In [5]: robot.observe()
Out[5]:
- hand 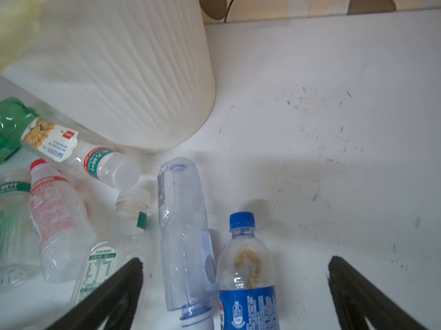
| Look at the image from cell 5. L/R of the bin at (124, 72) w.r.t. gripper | Left |
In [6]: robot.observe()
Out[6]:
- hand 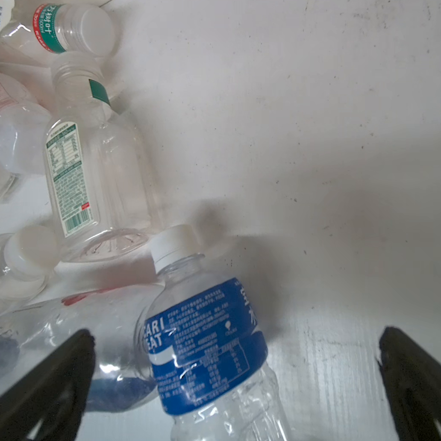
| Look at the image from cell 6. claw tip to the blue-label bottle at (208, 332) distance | 0.059 m |
